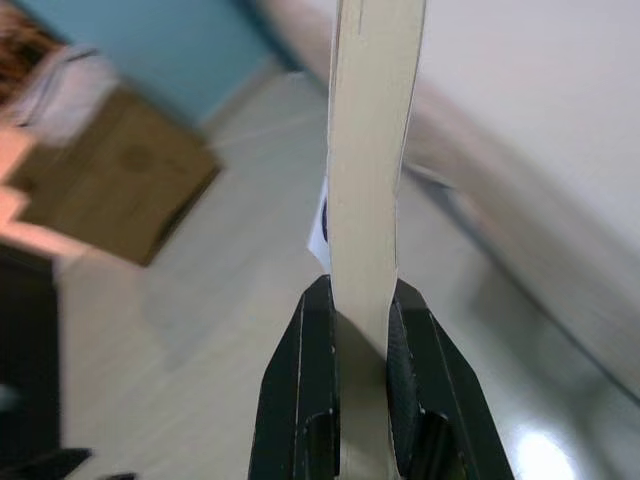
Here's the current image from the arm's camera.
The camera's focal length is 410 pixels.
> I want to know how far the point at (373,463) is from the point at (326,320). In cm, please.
3.6
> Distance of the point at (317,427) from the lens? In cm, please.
6.3
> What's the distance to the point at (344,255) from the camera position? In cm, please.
8.2
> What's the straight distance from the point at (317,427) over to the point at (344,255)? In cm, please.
3.3
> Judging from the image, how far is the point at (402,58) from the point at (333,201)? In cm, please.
3.0
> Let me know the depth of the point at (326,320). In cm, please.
7.9
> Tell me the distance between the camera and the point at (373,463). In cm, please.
8.9
